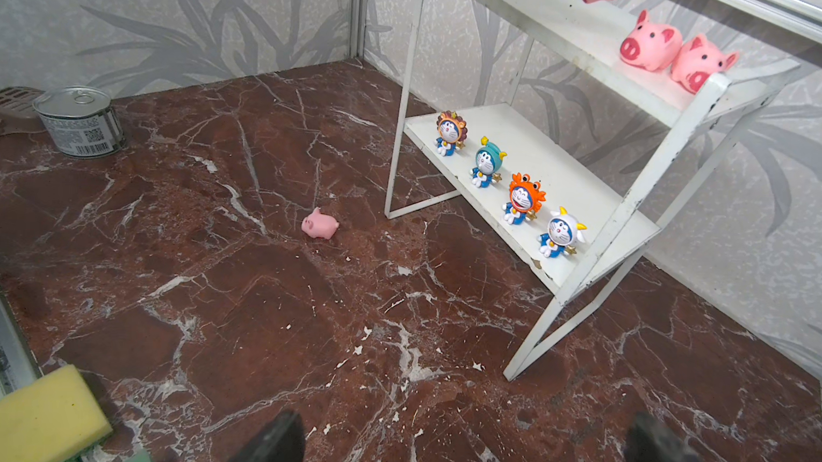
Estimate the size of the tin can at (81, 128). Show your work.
Physical size: about 9.8 cm
Opposite edges: (65, 87), (92, 157)
Apparent size = sqrt((92 - 65)^2 + (157 - 87)^2) = 75 px
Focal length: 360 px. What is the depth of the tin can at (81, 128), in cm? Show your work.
Depth = focal length * physical size / apparent size = 360 * 9.8 / 75 = 47.0 cm
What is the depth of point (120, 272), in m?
0.412
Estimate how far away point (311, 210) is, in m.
0.546
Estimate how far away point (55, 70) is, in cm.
58.1
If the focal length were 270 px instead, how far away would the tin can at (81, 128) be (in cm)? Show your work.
Depth = focal length * physical size / apparent size = 270 * 9.8 / 75 = 35.3 cm
